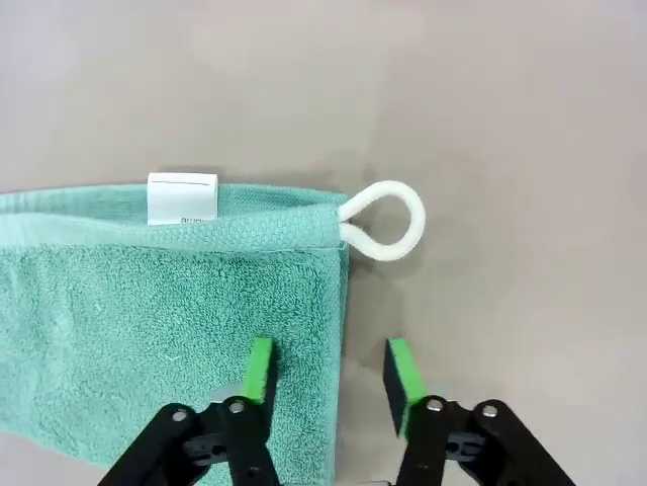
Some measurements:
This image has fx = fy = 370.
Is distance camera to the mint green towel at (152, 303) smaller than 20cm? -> Yes.
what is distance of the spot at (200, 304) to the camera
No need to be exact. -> 15cm.
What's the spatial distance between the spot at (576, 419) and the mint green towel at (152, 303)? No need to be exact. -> 23cm.
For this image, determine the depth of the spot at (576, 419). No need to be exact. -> 16cm.
